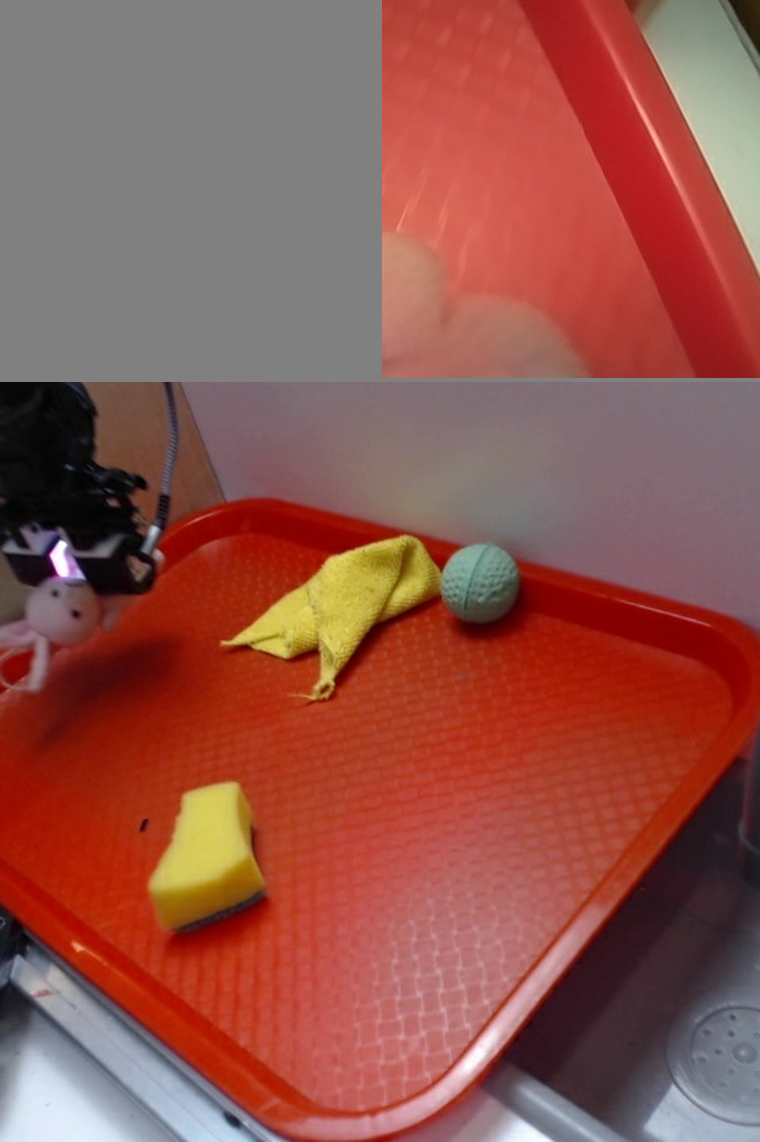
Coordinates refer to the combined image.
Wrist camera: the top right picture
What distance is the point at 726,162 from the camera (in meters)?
0.148

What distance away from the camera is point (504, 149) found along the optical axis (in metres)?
0.123

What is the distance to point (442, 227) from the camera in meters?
0.114

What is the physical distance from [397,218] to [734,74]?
106 millimetres

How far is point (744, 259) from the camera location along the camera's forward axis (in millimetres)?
117

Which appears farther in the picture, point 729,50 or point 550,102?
point 729,50

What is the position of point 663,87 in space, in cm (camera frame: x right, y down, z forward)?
(2.1, -2.3, 12.1)

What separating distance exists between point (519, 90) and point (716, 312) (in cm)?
7.2

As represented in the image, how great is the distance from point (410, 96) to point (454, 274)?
0.150 feet

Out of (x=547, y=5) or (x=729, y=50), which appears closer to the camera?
(x=547, y=5)

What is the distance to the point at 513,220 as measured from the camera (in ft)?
0.392

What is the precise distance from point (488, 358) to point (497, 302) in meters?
0.017

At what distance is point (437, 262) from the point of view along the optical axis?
0.359 feet

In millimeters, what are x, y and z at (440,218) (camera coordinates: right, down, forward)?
(-31, 6, 114)

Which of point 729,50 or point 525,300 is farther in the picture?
point 729,50

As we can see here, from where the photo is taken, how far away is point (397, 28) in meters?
0.122

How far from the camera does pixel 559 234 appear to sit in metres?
0.122

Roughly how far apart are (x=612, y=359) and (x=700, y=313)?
0.91 inches

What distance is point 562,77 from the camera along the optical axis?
5.16 inches

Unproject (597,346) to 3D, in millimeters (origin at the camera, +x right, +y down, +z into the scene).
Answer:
(7, 38, 118)
